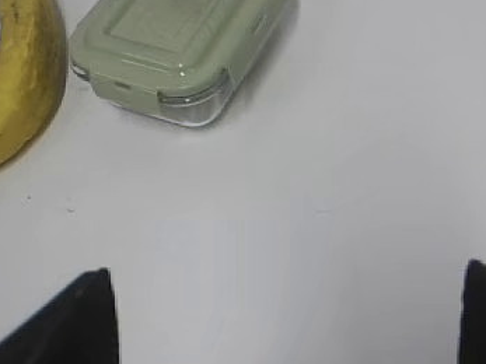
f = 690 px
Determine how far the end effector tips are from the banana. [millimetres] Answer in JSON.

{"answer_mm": 347}

